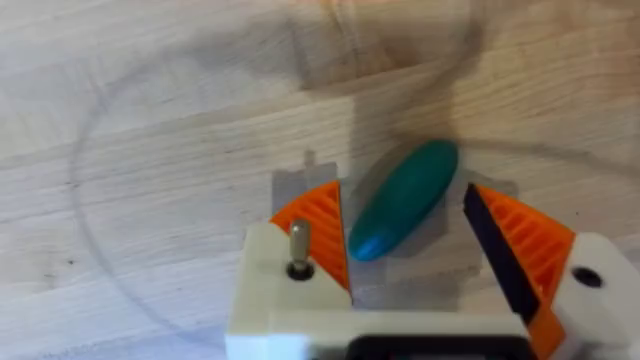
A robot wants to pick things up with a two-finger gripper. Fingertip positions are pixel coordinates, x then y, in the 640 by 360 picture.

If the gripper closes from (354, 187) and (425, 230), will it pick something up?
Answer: Yes

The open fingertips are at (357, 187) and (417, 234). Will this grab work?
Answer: Yes

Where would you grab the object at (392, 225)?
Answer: [[362, 174], [433, 221]]

